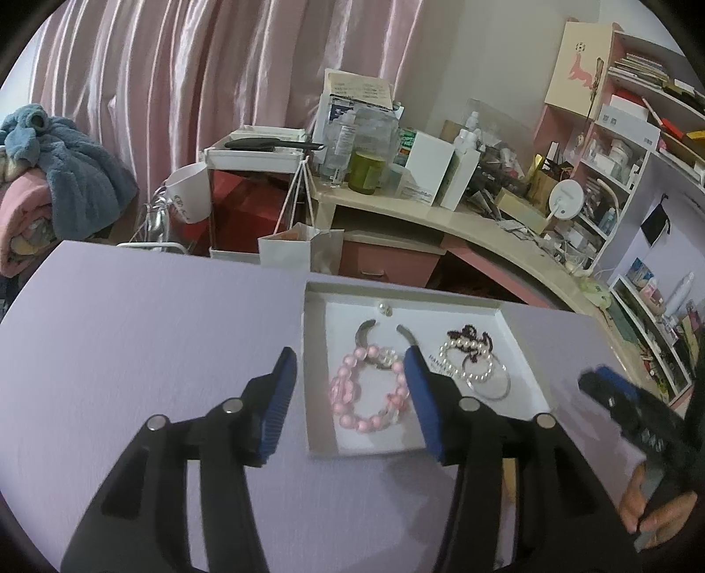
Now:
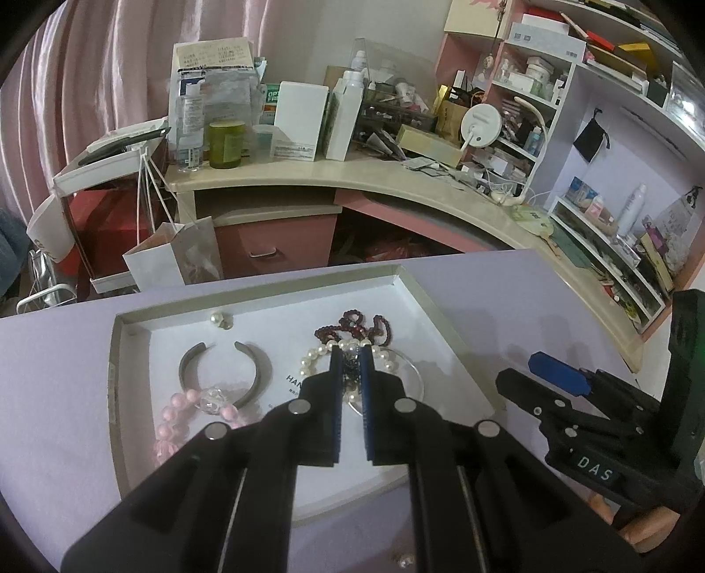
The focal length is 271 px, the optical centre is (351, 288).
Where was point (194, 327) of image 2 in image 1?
[363, 308]
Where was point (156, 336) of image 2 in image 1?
[330, 307]
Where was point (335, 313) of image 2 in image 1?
[459, 324]
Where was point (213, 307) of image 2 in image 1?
[378, 298]
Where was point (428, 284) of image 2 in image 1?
[515, 322]
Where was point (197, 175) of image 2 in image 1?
[338, 191]
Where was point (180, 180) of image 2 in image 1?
[325, 192]
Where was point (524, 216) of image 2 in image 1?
[589, 288]
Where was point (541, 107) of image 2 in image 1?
[617, 190]
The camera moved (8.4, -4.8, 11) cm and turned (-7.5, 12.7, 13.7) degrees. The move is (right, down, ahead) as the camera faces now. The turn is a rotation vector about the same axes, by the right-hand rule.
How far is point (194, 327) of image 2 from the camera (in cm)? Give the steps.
Same point in image 1: (363, 308)
Lens distortion: too large to triangulate
Estimated depth ≈ 21.1 cm
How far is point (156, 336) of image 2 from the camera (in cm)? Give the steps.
Same point in image 1: (330, 307)
Lens distortion: too large to triangulate
Estimated depth ≈ 19.4 cm
